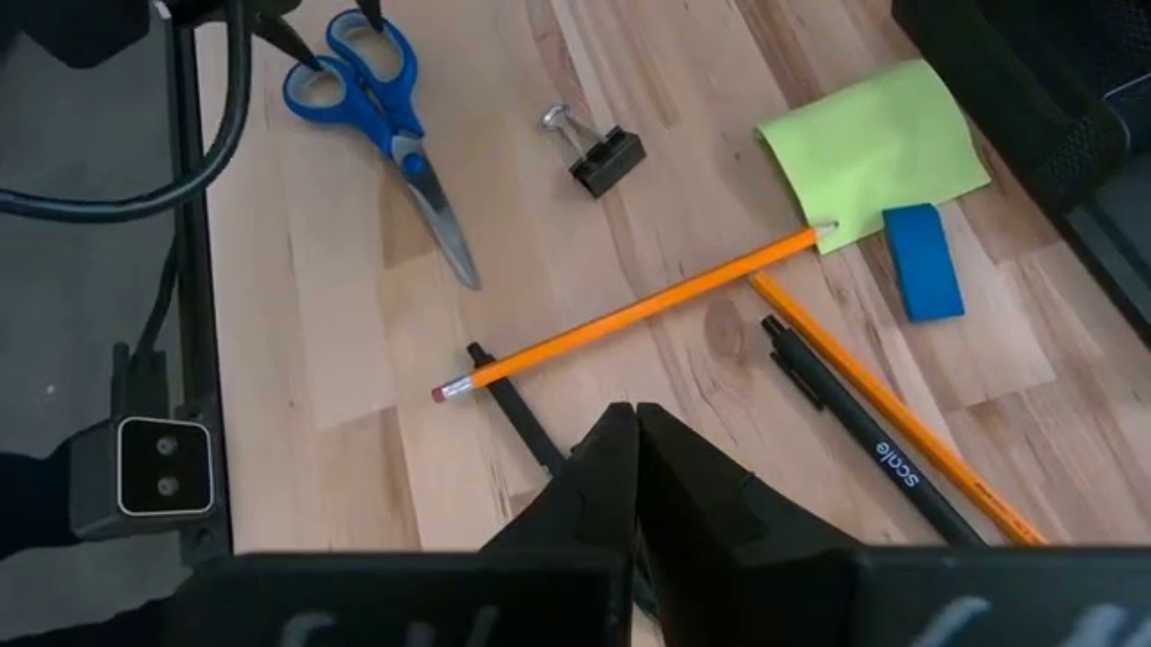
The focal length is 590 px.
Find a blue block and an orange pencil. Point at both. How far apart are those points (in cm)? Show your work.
Blue block: at (923, 261), depth ≈ 23.4 cm
Orange pencil: at (628, 315), depth ≈ 25.1 cm
Difference in the image plane ≈ 11.9 cm
Depth difference = 25.1 − 23.4 = 1.7 cm
Straight-line distance = √(difference in the image plane² + depth difference²) = √(11.9² + 1.7²) = 12.0 cm
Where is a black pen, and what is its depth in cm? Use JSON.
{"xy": [846, 423], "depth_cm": 22.6}
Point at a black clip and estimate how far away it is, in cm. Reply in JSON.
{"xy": [603, 153], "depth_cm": 28.0}
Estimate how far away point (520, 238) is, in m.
0.285
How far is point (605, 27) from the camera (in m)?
0.310
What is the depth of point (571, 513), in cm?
6.5
